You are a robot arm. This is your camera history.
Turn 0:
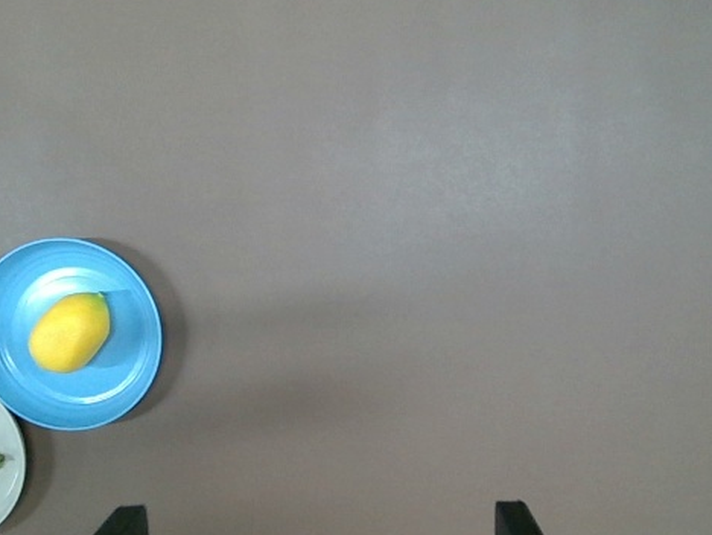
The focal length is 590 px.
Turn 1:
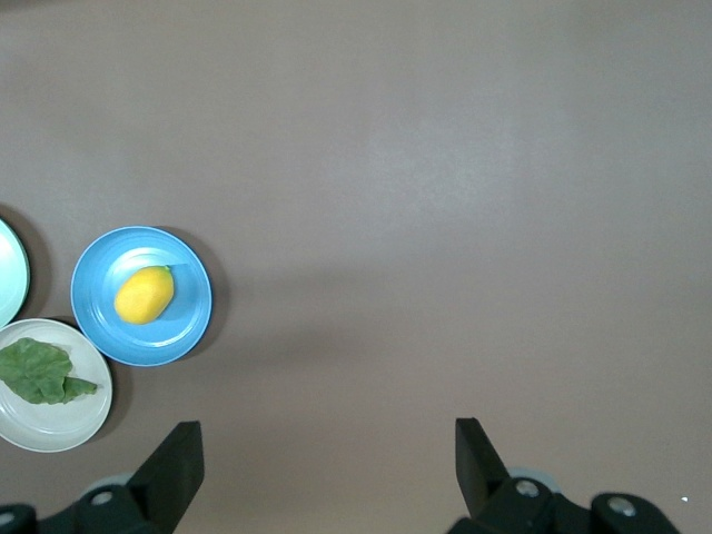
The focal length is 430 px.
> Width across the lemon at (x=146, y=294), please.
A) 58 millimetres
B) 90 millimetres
A
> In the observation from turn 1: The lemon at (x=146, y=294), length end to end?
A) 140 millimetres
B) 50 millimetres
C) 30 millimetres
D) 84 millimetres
D
